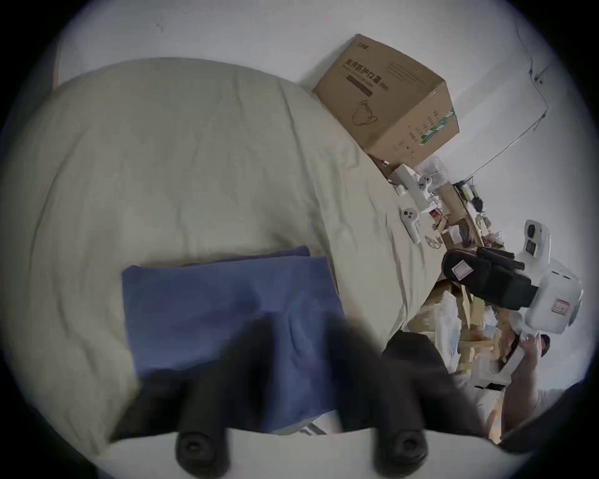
Question: how far away is pixel (x=163, y=173) from the camera in this shot
Answer: ~18.8 centimetres.

Question: Is pixel (x=402, y=246) in excess of 80 centimetres from the lens?
Answer: No.

Question: How far is pixel (x=210, y=132) away from pixel (x=406, y=149)?
Answer: ~88.0 centimetres.

Question: Report the point-to-point distance between pixel (x=402, y=246) and pixel (x=163, y=173).
Answer: ~56.0 centimetres.

Question: Please tell me the depth of pixel (x=148, y=258) as seen from the camera.
Answer: ~14.5 centimetres.

Question: Depth of pixel (x=429, y=173) minus depth of pixel (x=210, y=132)?
Answer: ~73.0 centimetres.

